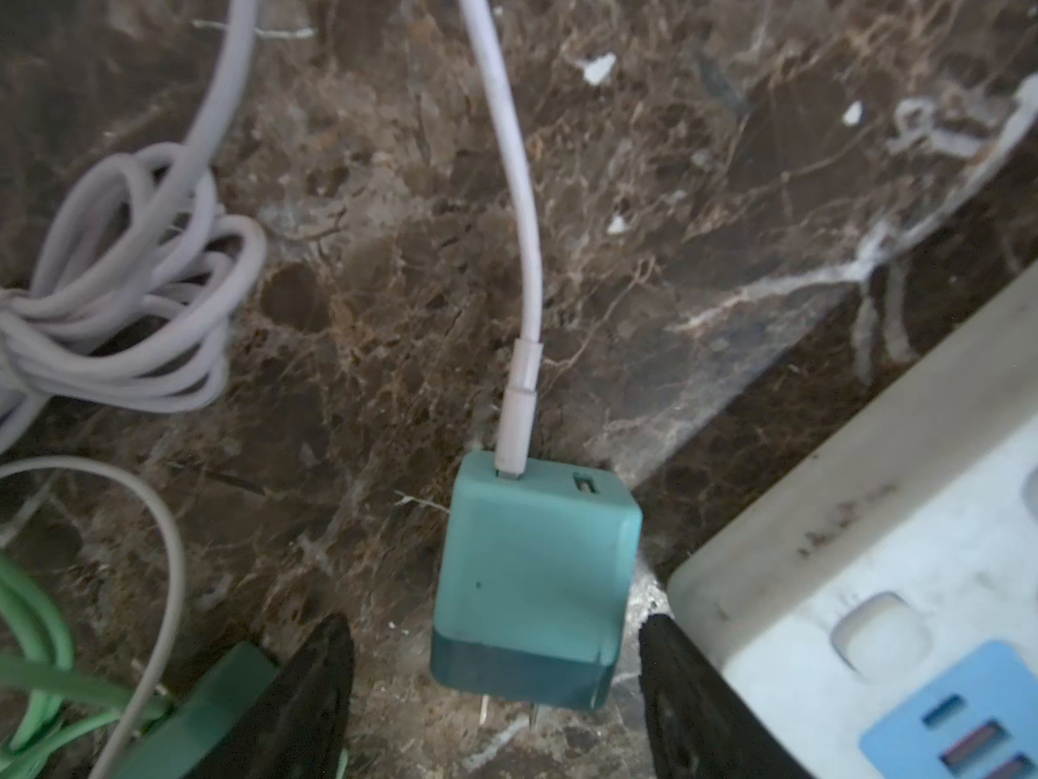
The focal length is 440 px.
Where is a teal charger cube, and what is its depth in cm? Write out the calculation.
Pixel: (543, 533)
Edge pixels: (442, 566), (627, 596)
Size in the image = √((627 − 442)² + (596 − 566)²) = 187 px
True size ≈ 3.9 cm
Distance = focal length × true size ÷ size in the image = 440 × 3.9 ÷ 187 = 9.2 cm
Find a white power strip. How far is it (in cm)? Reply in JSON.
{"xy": [907, 553], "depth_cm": 8.1}
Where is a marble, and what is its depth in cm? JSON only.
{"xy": [816, 169], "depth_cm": 9.8}
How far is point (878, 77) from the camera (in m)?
0.094
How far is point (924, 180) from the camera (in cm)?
9.7
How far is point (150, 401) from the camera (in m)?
0.104
